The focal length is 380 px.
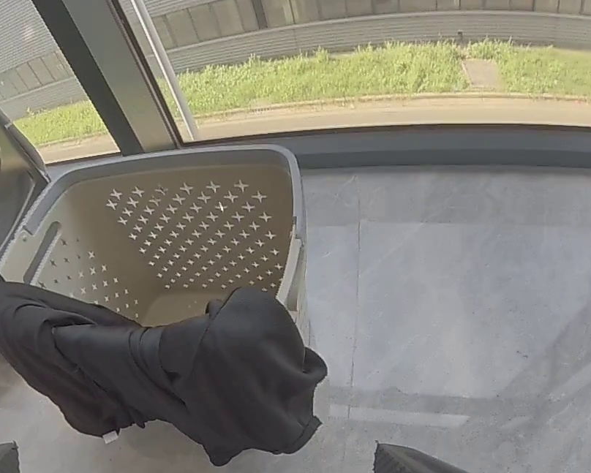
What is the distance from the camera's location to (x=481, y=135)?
87.7 centimetres

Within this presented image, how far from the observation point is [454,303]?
680 mm

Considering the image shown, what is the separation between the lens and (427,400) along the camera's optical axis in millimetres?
579

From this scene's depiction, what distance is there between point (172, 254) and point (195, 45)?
482 mm

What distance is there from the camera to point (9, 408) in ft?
2.005

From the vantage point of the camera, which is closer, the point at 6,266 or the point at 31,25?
the point at 6,266

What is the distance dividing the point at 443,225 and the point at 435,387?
0.335 meters

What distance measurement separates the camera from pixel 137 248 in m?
0.633

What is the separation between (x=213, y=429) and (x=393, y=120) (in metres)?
0.797

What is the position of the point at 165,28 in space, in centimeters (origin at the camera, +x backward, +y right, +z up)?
(-74.7, -26.2, 46.5)

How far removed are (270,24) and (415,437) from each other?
0.796 m

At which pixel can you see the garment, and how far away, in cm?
(172, 376), 32.9 cm

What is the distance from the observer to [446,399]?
57.7 cm

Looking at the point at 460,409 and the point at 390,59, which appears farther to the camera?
the point at 390,59

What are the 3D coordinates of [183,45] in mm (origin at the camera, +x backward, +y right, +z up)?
(-782, -230, 434)

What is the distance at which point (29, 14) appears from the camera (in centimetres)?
67.3

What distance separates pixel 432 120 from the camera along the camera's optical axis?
35.42 inches
